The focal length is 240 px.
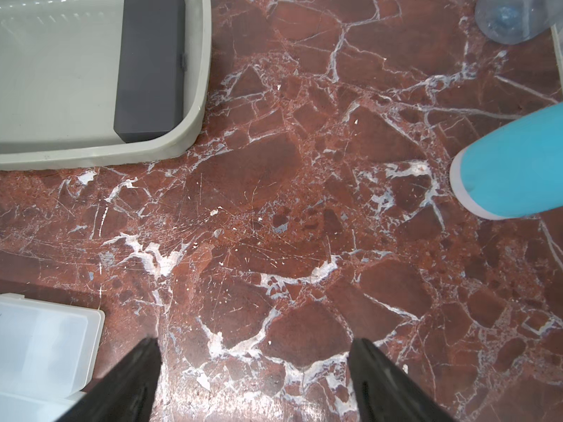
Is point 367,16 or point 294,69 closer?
point 294,69

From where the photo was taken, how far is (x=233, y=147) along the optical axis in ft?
0.910

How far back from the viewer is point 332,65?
1.018 feet

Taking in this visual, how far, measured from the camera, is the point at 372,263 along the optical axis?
0.874ft

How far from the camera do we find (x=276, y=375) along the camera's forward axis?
235 millimetres

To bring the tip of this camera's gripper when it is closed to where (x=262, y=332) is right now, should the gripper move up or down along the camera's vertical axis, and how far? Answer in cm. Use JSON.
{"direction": "down", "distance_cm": 6.5}

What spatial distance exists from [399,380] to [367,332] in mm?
198

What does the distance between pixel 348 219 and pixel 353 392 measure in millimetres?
160

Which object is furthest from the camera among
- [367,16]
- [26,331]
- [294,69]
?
[367,16]

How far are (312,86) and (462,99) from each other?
0.593 feet

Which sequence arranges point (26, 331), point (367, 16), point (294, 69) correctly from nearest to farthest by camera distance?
point (26, 331) → point (294, 69) → point (367, 16)

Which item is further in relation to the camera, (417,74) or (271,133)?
(417,74)

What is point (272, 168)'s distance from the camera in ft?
0.908

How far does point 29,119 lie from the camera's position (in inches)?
10.11

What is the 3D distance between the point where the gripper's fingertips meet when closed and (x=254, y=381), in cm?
17.5

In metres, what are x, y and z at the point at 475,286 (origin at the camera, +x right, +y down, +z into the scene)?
(0.200, 0.073, 0.272)

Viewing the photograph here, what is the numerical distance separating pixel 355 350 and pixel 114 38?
409mm

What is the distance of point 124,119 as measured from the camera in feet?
0.785

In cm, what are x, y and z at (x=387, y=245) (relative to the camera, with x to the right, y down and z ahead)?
(11.2, 3.5, 27.1)

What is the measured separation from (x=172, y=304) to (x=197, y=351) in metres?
0.051

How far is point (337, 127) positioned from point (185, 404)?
32.3 centimetres

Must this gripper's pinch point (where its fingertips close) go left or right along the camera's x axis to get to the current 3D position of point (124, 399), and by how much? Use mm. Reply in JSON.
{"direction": "left", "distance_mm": 36}

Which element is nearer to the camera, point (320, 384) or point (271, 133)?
point (320, 384)

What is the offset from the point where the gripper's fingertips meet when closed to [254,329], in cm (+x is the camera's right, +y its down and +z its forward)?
(-1.8, 6.3, 14.7)

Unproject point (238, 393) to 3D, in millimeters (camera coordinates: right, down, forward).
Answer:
(-43, 167, 228)

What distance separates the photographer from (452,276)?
272 mm

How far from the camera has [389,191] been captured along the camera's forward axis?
284 mm
